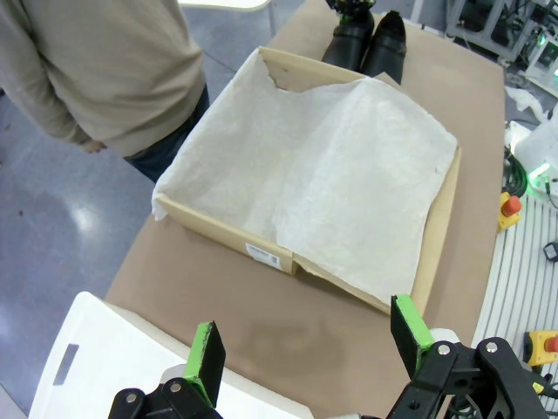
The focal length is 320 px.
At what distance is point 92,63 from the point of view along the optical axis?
438mm

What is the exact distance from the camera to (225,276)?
1.622 feet

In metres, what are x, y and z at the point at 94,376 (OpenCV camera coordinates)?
(-0.287, 0.252, 0.388)

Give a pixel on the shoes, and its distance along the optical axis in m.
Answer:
(365,39), 0.594 m

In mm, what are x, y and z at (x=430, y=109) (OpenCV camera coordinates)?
(326, -226, 604)

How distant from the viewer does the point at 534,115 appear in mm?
1619

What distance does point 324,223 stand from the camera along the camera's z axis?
1.328 ft

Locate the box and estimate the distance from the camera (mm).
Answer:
(227, 232), 408 mm

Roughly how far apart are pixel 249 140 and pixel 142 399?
531mm

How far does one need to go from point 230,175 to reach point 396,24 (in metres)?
0.51

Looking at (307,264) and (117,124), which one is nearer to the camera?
(307,264)

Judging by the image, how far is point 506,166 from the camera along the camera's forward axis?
66.0 centimetres

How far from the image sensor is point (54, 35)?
1.156ft

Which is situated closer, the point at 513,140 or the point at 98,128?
the point at 98,128

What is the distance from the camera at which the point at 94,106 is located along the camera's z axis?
1.674 ft

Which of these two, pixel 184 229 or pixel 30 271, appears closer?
pixel 184 229

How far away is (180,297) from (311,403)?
26.5 centimetres

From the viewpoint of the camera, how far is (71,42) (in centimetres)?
38.1

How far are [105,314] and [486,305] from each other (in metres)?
0.71
